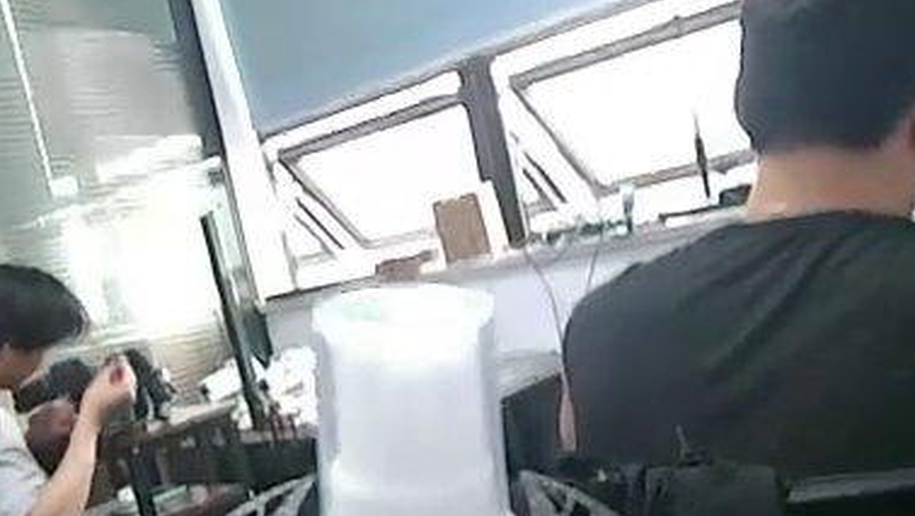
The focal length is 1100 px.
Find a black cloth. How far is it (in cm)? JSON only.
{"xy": [843, 340], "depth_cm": 72.7}
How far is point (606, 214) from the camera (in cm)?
283.0
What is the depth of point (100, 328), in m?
3.377
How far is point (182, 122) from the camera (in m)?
3.632
